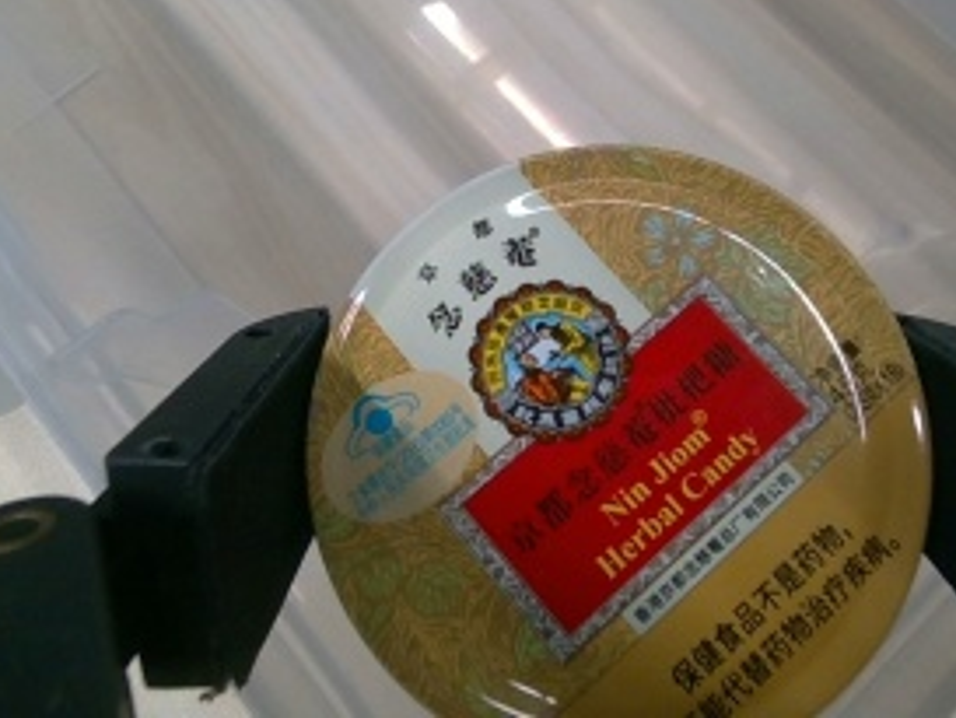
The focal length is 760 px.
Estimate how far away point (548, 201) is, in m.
0.079
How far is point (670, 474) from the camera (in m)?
0.072
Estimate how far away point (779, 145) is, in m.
0.210
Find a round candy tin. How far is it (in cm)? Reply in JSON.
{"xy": [618, 460], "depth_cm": 7.3}
